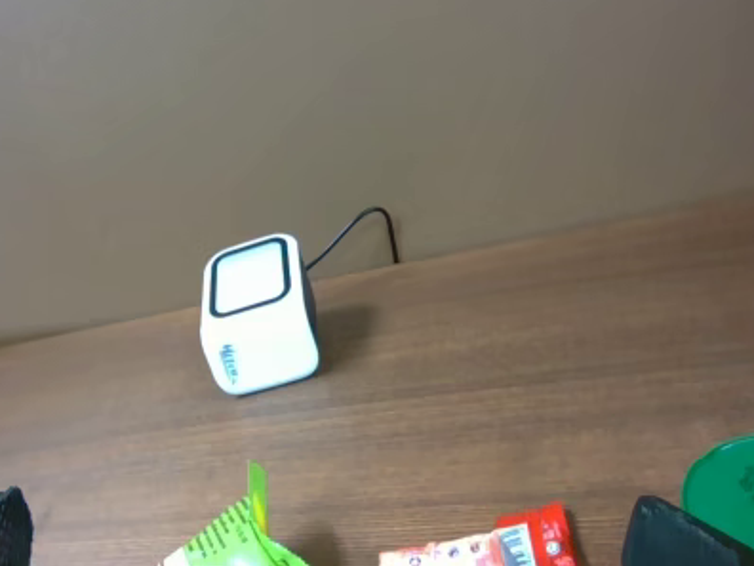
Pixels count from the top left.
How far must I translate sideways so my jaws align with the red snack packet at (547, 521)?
right by 4.1 inches
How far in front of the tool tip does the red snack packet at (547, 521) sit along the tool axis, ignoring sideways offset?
6.1 inches
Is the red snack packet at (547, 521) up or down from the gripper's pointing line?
down
